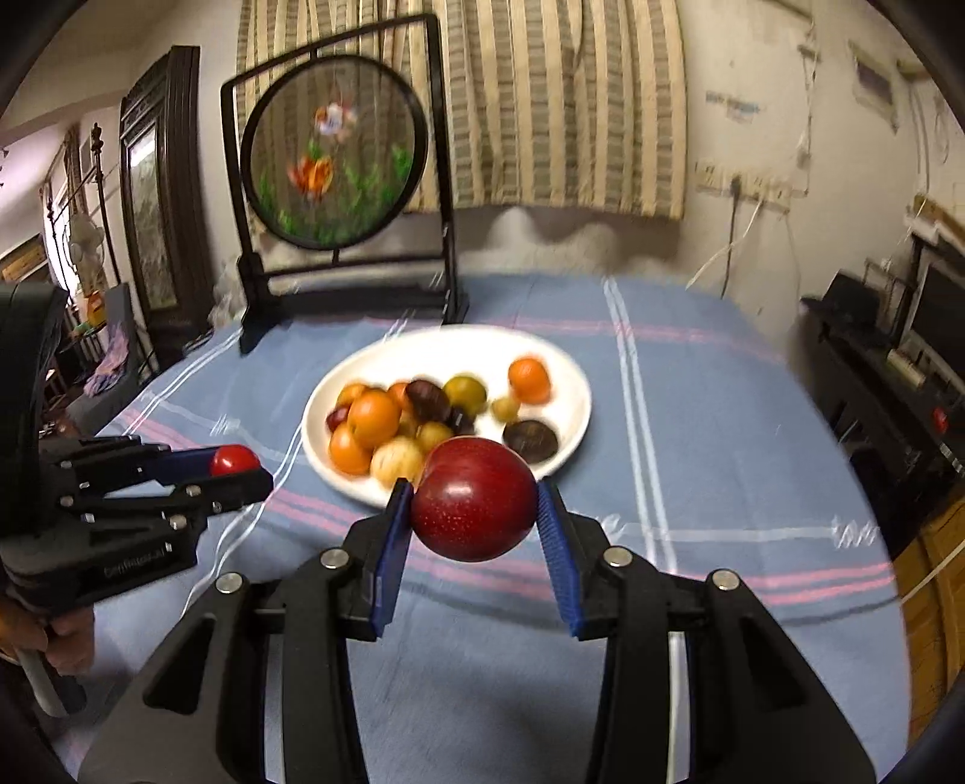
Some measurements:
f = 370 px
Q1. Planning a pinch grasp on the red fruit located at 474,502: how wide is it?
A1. approximately 3.8cm

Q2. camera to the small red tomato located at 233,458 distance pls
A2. approximately 15.6cm

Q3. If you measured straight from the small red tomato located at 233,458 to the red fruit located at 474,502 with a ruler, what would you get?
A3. approximately 13.3cm

